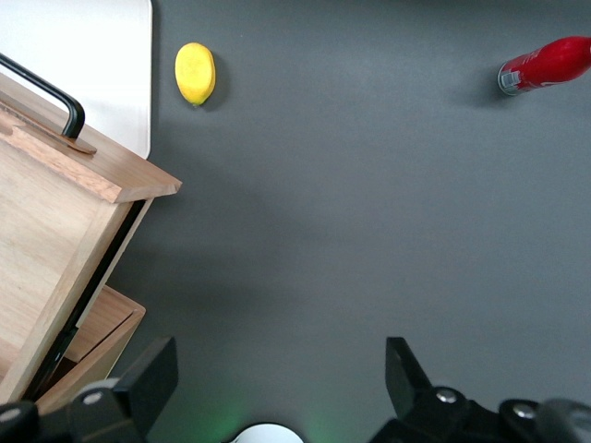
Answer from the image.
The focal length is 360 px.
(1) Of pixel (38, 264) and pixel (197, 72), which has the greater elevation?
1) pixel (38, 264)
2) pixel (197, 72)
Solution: 1
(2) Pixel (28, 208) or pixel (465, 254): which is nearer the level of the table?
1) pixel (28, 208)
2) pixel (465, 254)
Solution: 2
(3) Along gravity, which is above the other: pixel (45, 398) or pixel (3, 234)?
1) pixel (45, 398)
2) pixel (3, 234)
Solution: 1
